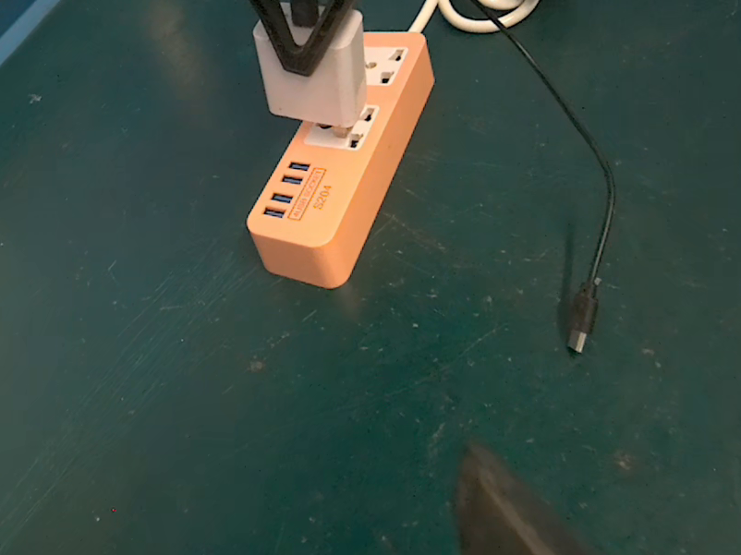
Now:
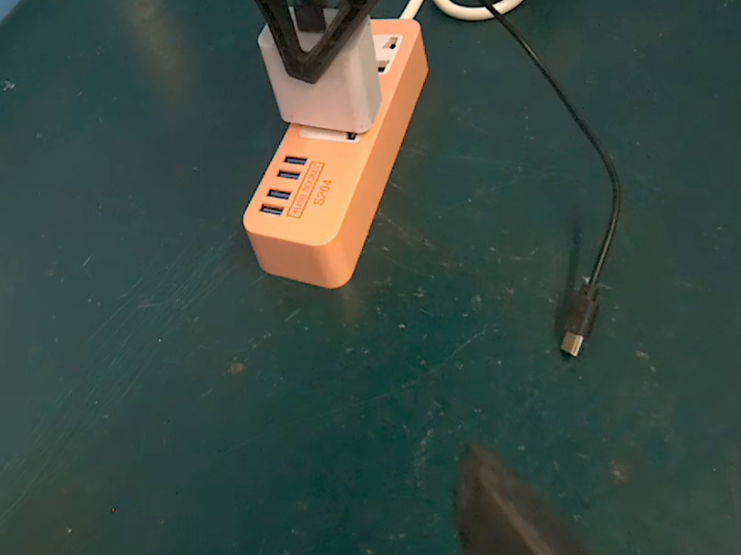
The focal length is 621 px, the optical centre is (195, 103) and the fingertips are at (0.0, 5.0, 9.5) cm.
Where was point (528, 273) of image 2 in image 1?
[537, 274]
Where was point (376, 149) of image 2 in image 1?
[377, 155]
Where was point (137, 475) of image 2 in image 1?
[161, 467]
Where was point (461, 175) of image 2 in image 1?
[473, 181]
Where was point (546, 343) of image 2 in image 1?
[554, 341]
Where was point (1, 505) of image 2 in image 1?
[31, 497]
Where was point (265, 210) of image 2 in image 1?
[268, 213]
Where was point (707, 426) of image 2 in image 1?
[710, 418]
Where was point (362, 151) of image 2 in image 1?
[363, 158]
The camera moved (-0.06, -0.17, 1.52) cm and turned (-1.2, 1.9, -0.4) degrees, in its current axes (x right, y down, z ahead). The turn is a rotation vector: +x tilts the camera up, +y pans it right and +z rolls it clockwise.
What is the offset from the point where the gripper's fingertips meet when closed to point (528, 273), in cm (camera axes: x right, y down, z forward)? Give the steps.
Match in image 1: (537, 274)
Lens distortion: small
Without the rotation = (537, 274) rotated by (1.2, -1.9, 0.4) degrees = (508, 260)
Disparity in x = 508 - 528 = -20 px
Pixels from centre = 508 - 195 = 313 px
Depth = (focal length · move right - pixels from centre · move ahead) / disparity = (621 · (-0.06) - 313 · 1.52) / (-20) = (-37.26 - 475.76) / (-20) = -513.02 / (-20) = 25.7 cm
Right of the camera ≈ 13.8 cm
Down from the camera ≈ 6.5 cm
From the fingertips = (right, down, depth) - fingertips = (13.8, 6.5, 25.7) - (0.0, 5.0, 9.5) = (13.8, 1.5, 16.2) cm
Would closing now pinch that exact spot? no
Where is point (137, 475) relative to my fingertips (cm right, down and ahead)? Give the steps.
Match in image 1: (161, 467)
Lens distortion: small
Without the rotation = (161, 467) rotated by (1.2, -1.9, 0.4) degrees = (138, 450)
Disparity in y = 450 - 475 = -25 px
Pixels from centre = 450 - 103 = 347 px
Depth = (focal length · move down - pixels from centre · move ahead) / disparity = (621 · (-0.17) - 347 · 1.52) / (-25) = (-105.57 - 527.44) / (-25) = -633.01 / (-25) = 25.3 cm
Right of the camera ≈ -2.4 cm
Down from the camera ≈ 14.1 cm
From the fingertips = (right, down, depth) - fingertips = (-2.4, 14.1, 25.3) - (0.0, 5.0, 9.5) = (-2.4, 9.1, 15.8) cm
Would closing now pinch that exact spot? no
